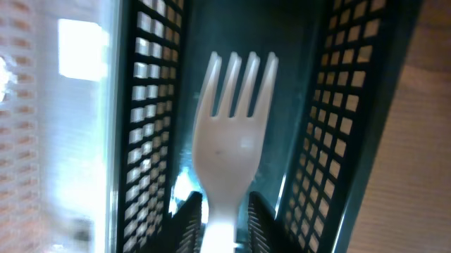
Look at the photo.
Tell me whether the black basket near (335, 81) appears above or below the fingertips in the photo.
above
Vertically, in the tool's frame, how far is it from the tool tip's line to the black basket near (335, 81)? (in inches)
1.4 up
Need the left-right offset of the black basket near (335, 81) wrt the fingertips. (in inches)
2.8 right
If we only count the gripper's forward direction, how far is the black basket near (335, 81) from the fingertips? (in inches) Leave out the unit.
2.8
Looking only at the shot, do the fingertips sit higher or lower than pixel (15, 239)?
higher
